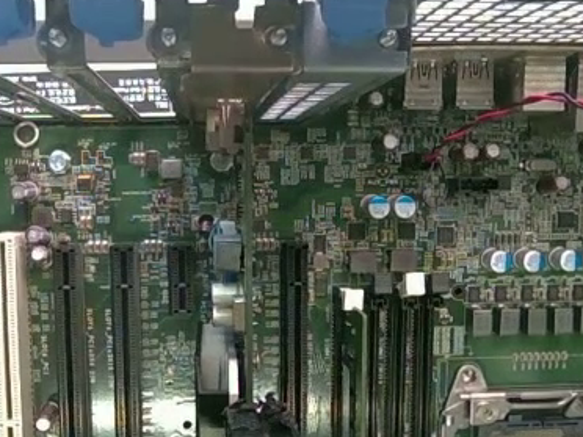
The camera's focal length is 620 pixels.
Q1. For pixel (182,28) and pixel (289,91), which is farther from the camera?
A1. pixel (289,91)

Q2. depth from camera for pixel (256,299)
Answer in centimetres. Number only.
A2. 22.8

Q3. Is the camera more than 10 cm away from pixel (43,395)? (yes/no)
A3. yes

Q4. the depth at pixel (282,63), in centimetres? Number only.
A4. 11.8

